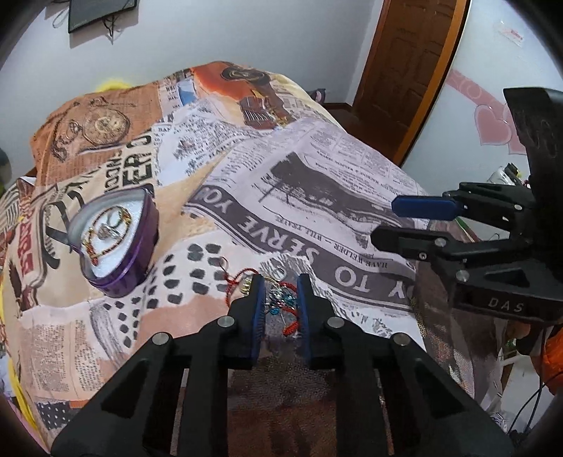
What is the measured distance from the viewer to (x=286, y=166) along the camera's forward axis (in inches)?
9.22

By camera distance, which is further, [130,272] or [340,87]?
[340,87]

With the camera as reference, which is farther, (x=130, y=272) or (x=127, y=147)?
(x=127, y=147)

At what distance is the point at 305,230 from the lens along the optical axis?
0.172 metres

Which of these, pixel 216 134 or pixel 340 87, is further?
pixel 340 87

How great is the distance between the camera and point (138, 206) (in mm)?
172

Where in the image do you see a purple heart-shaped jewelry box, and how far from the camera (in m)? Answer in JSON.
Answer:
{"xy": [116, 239], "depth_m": 0.151}

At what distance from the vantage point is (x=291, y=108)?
0.457 meters

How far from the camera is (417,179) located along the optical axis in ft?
3.564

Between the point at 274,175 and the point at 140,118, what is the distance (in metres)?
0.458

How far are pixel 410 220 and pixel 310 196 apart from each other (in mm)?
116

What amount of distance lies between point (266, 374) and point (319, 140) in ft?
1.015

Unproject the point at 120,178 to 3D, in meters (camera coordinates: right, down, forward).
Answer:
(-0.204, -0.060, 0.211)

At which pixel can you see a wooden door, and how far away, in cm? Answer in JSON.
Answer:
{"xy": [404, 70], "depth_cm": 123.3}

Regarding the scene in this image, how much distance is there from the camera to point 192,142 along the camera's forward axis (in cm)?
26.5

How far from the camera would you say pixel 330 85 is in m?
1.684

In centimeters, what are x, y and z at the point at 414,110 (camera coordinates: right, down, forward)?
(108.2, -94.6, 133.9)

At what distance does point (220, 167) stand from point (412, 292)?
20.5 cm

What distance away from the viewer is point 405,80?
4.179ft
